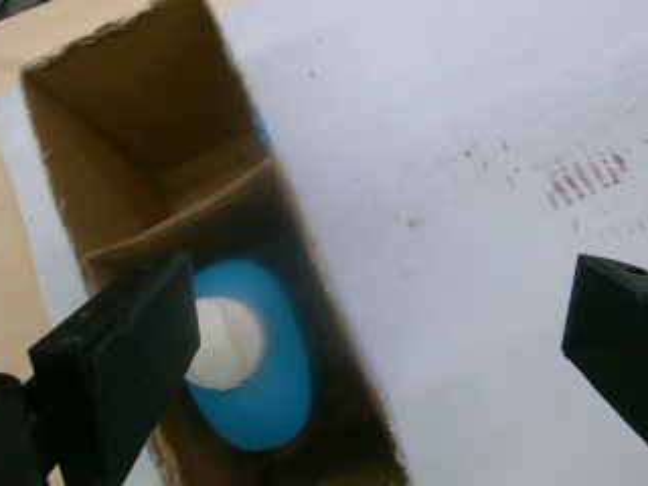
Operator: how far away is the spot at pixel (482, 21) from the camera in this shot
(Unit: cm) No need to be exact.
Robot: 38
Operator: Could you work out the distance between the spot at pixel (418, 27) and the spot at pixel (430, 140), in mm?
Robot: 105
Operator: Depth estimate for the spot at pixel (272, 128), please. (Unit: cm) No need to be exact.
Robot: 38
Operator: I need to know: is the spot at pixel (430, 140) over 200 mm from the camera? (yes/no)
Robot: yes
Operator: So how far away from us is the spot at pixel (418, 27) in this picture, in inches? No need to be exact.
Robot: 15
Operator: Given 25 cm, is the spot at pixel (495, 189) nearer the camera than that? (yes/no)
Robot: no
